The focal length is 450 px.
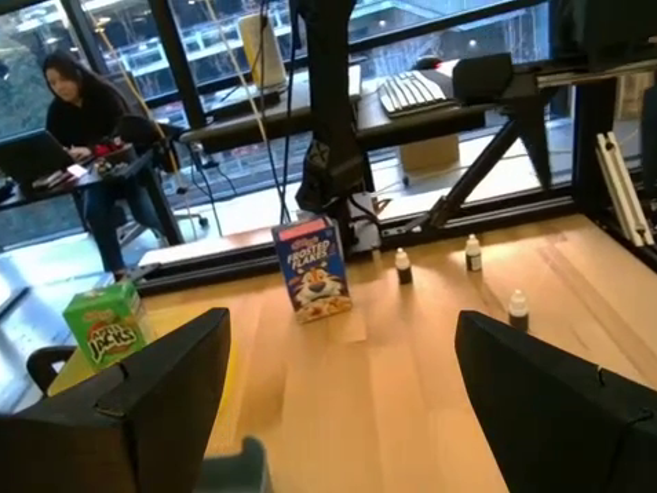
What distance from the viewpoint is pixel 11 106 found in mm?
3213

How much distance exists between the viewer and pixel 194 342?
0.270ft

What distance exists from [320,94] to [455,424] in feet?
1.30

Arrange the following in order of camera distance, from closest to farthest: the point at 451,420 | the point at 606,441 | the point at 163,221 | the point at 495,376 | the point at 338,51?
the point at 606,441 → the point at 495,376 → the point at 451,420 → the point at 338,51 → the point at 163,221

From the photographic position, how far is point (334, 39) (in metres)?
0.52

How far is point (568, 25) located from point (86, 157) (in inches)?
87.29

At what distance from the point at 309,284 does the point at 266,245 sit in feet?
0.75

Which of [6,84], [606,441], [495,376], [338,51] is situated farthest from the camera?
[6,84]

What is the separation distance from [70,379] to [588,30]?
1.872 ft

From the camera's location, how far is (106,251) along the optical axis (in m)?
2.65

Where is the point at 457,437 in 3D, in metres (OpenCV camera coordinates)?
(0.110, 0.164, 0.386)

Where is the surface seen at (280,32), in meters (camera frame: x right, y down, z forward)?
(-0.155, -0.679, 1.407)

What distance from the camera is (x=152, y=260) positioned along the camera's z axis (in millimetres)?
812

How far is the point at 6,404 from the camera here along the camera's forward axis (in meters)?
1.95

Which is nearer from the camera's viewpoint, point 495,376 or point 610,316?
point 495,376

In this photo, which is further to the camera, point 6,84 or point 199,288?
point 6,84

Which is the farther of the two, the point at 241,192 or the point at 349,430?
the point at 241,192

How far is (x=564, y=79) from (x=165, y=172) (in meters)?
2.34

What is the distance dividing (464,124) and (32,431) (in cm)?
110.1

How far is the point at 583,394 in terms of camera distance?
6.8 centimetres

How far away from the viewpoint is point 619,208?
0.59 metres

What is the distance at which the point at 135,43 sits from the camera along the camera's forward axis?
3060 millimetres

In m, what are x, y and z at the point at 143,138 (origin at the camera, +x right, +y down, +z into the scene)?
(-0.923, -0.539, 2.170)
